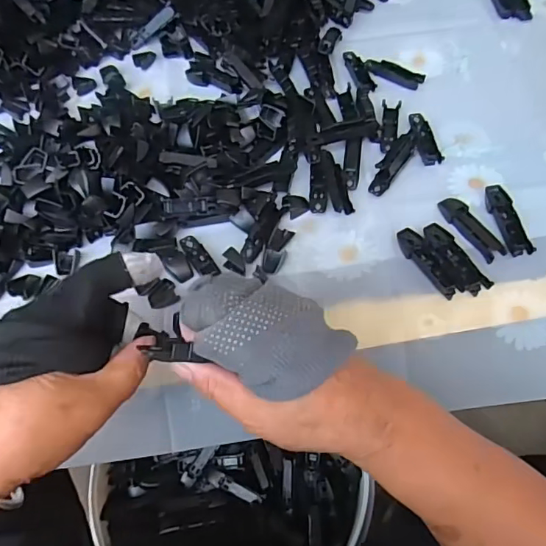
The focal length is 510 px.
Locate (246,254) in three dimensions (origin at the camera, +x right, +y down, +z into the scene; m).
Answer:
(-0.021, -0.014, 0.414)

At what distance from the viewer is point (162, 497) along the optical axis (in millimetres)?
521

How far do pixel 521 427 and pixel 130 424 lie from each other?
27.39 inches

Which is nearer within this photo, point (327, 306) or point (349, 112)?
point (327, 306)

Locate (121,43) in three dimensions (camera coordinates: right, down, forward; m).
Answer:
(-0.167, -0.254, 0.578)

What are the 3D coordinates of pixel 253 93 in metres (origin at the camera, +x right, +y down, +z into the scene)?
(-0.019, -0.176, 0.505)

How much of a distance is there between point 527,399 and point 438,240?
13.8cm

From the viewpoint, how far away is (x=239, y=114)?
47.3 centimetres

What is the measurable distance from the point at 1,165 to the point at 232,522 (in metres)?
0.405

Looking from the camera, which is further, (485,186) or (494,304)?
(485,186)

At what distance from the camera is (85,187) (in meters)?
0.429

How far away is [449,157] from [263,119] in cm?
17.5

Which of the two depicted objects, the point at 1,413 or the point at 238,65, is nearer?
the point at 1,413

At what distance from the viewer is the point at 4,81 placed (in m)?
0.540

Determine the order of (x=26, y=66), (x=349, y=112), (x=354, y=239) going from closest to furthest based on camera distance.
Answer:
(x=354, y=239), (x=349, y=112), (x=26, y=66)

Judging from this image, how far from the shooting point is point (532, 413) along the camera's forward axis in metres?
0.808

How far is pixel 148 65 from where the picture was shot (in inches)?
21.91

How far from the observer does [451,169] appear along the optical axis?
0.455m

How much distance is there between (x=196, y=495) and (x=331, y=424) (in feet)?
1.063

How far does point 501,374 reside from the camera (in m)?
0.368

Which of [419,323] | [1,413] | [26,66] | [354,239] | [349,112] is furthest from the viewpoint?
[26,66]

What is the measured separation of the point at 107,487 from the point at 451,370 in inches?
15.30

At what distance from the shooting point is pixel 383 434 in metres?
0.257
